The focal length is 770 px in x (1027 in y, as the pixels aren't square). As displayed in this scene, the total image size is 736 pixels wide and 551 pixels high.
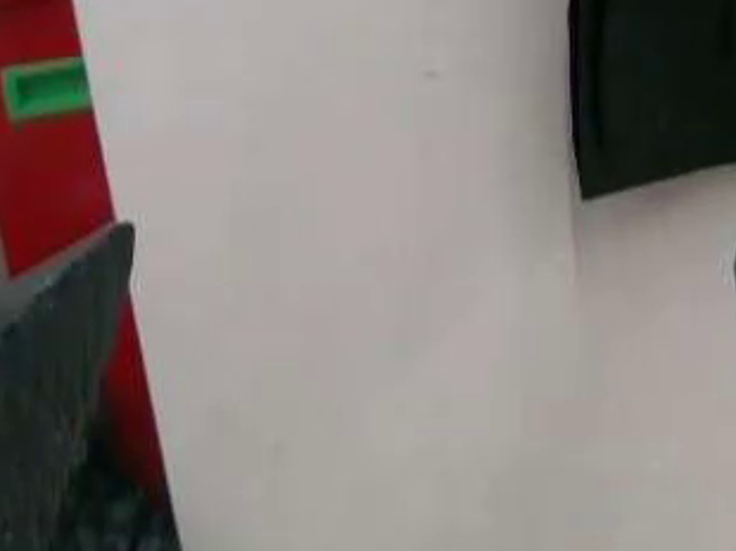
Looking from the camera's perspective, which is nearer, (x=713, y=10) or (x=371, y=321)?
(x=713, y=10)

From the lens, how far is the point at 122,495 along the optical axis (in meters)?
0.759

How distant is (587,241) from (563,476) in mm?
181

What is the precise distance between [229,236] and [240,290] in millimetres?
39

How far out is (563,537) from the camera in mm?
757

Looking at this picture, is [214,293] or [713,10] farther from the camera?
[214,293]

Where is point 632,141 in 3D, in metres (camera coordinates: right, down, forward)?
(0.209, -0.079, 0.598)

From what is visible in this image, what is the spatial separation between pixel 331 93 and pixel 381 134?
4.8 cm

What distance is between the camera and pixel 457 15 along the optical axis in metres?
0.603

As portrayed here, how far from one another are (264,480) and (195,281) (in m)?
0.162

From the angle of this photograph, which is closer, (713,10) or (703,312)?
(713,10)

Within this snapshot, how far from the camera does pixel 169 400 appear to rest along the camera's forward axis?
69.7 centimetres

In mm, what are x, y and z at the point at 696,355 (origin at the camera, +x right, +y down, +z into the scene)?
(303, 54, 701)

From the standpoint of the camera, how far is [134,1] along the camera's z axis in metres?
0.592

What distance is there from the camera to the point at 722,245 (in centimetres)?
66.6

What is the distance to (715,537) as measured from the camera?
0.763 metres

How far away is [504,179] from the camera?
25.36 inches

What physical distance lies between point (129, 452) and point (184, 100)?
30.9 cm

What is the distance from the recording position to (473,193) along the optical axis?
647mm

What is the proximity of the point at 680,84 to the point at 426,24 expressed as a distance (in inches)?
7.83

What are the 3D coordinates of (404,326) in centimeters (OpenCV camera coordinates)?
(3.5, 3.3, 68.2)
